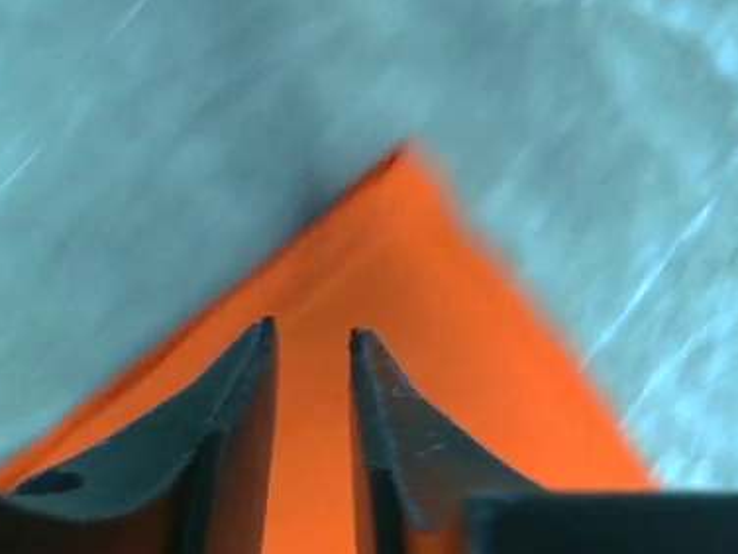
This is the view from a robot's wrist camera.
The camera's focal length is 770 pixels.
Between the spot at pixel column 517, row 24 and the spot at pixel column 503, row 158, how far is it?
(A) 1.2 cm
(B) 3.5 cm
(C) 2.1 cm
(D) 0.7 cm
B

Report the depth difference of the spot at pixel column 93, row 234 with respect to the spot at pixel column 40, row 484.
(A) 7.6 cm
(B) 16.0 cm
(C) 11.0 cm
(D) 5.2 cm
C

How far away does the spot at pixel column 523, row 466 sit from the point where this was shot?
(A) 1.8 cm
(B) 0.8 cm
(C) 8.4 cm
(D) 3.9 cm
C

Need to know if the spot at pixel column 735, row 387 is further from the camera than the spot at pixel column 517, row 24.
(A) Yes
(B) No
A

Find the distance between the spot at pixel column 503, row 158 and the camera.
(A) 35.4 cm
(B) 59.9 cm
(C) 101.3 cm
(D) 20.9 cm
D

